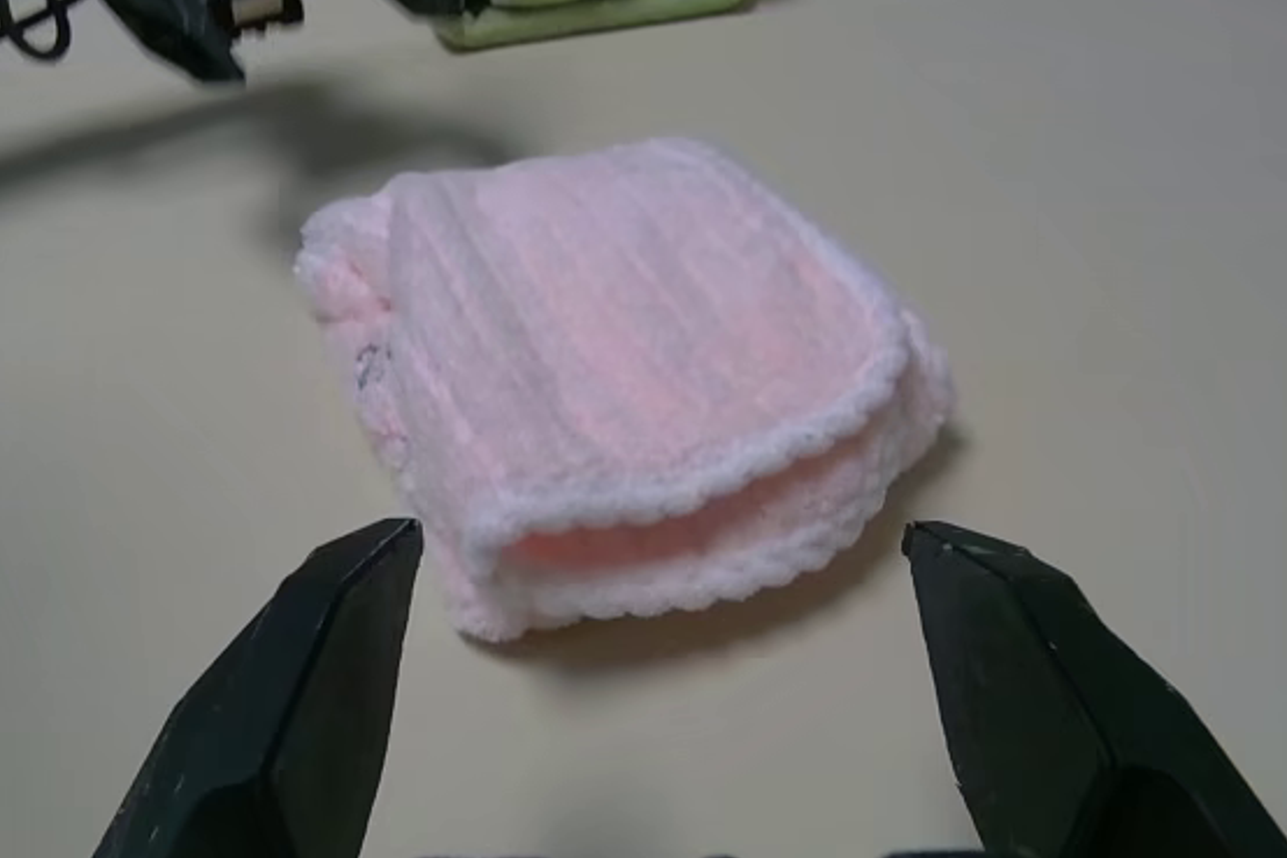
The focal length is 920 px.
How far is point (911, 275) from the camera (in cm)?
28.6
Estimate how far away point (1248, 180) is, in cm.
31.4
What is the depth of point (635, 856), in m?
0.165
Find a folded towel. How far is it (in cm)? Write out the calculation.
Position in the image: (612, 356)
Edges: (385, 469), (858, 262)
Size in pixels = sqrt((858 - 385)^2 + (469 - 262)^2) = 516 px
Physical size ≈ 13.0 cm
Distance = focal length * physical size / size in pixels = 920 * 13.0 / 516 = 23.2 cm
